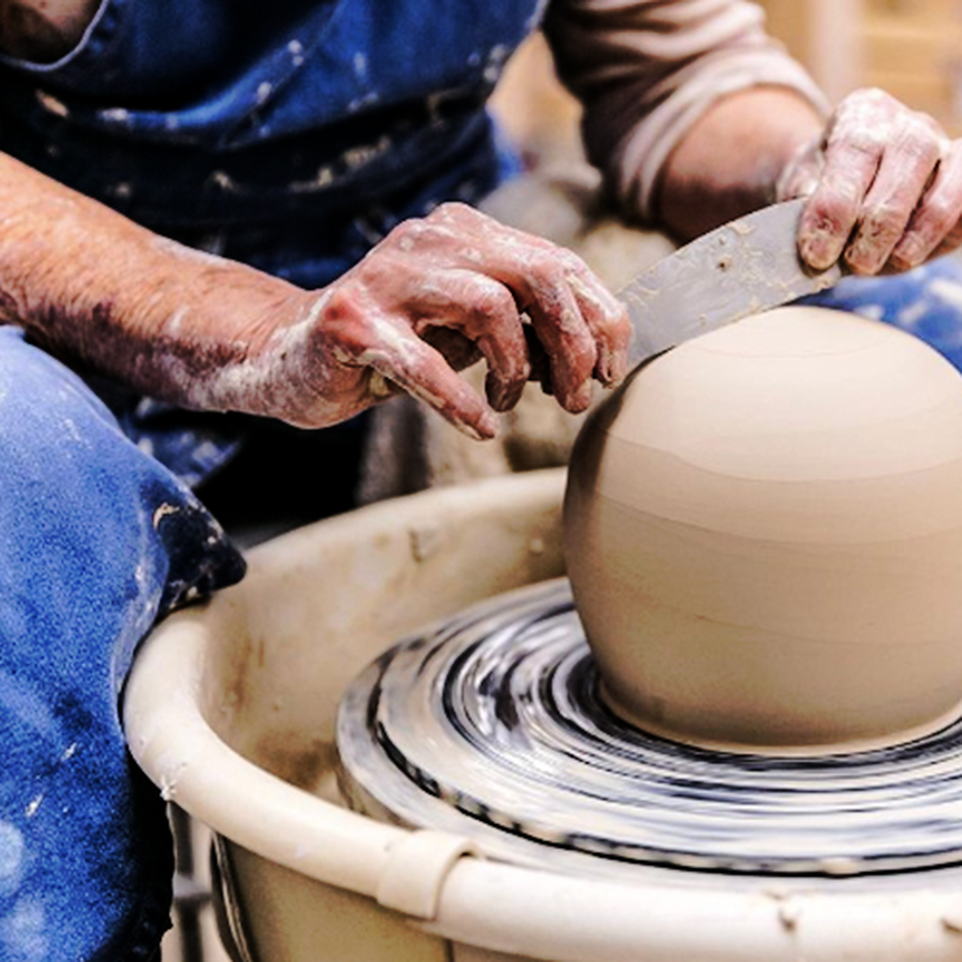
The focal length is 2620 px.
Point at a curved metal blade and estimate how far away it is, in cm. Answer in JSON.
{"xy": [720, 281], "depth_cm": 100.1}
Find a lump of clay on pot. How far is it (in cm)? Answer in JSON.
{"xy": [789, 535], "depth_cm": 94.8}
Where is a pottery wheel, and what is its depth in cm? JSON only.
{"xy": [739, 812], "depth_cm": 92.5}
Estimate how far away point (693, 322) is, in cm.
99.7
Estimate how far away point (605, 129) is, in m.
1.316
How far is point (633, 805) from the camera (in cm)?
93.4
